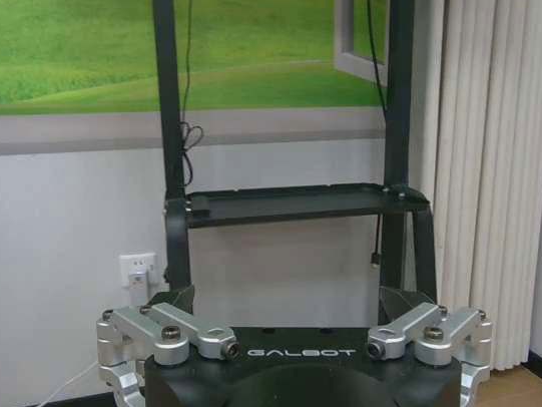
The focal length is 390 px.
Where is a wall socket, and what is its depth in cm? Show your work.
Position in the image: (131, 263)
Opposite edges: (121, 271), (156, 268)
Span in pixels = sqrt((156 - 121)^2 + (271 - 268)^2) = 35 px
Physical span: about 8.6 cm
Distance = focal length * physical span / span in pixels = 390 * 8.6 / 35 = 95.8 cm
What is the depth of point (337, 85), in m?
1.00
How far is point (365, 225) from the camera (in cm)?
111.0
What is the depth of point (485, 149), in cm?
98.8
